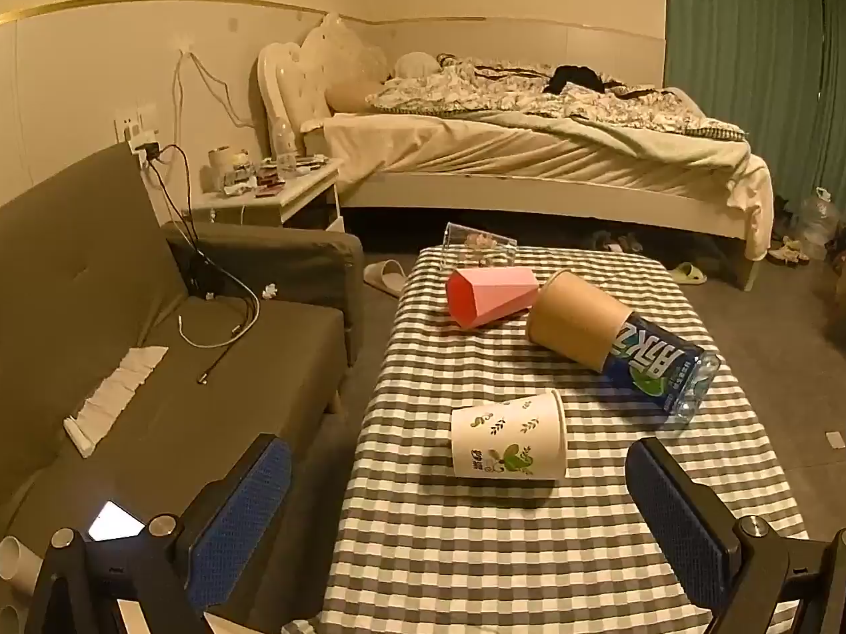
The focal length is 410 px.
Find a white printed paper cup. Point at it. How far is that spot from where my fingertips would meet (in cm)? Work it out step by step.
Where the fingertips would meet: pixel (456, 429), depth ≈ 13.1 cm
White printed paper cup: pixel (514, 439), depth ≈ 27.7 cm
Forward = object depth - fingertip depth = 27.7 - 13.1 = 14.6 cm
Right of the fingertips ≈ 4.0 cm
Down from the fingertips ≈ 4.7 cm
Straight-line distance = √(forward² + right² + down²) = √(14.6² + 4.0² + 4.7²) = 15.9 cm
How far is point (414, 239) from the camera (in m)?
1.78
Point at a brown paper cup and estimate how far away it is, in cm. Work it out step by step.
Position in the image: (573, 319)
Edge pixels: (536, 299), (613, 338)
Apparent size = √((613 - 536)² + (338 - 299)²) = 86 px
True size ≈ 8.5 cm
Depth = focal length × true size / apparent size = 410 × 8.5 / 86 = 40.5 cm
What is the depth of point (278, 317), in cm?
84.2
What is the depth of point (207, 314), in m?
0.85
